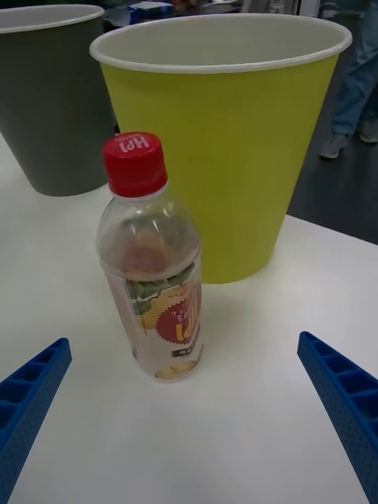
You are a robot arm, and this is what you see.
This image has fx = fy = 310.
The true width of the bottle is 6.3 centimetres.
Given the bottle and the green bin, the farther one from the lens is the green bin.
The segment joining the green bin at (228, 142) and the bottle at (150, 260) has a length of 11.0 centimetres.
